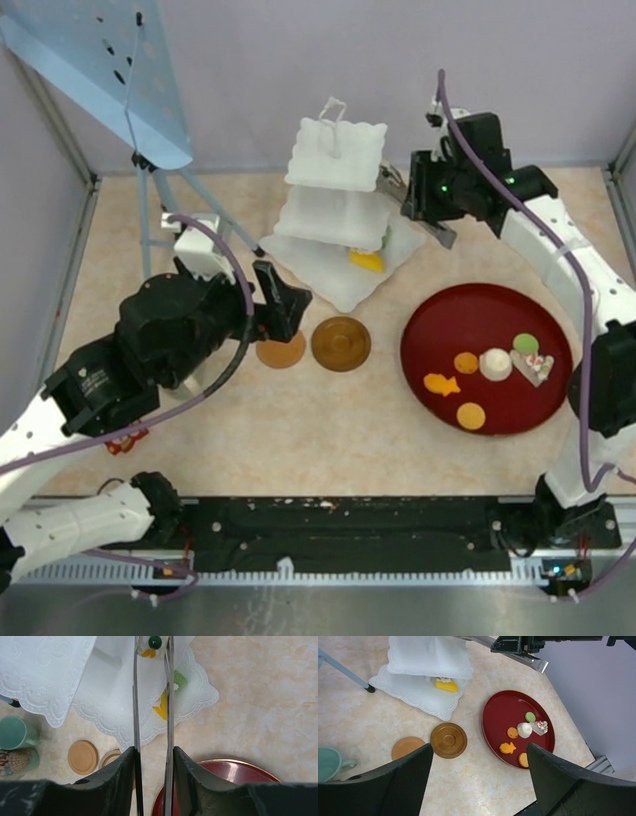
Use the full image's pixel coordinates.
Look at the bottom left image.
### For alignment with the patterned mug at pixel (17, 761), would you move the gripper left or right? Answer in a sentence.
To bring the tool in line with the patterned mug at pixel (17, 761), nudge it left.

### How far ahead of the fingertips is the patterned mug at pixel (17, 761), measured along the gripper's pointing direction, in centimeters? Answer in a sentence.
Projected onto the approach axis, the distance from the fingertips to the patterned mug at pixel (17, 761) comes to 11.3 cm.

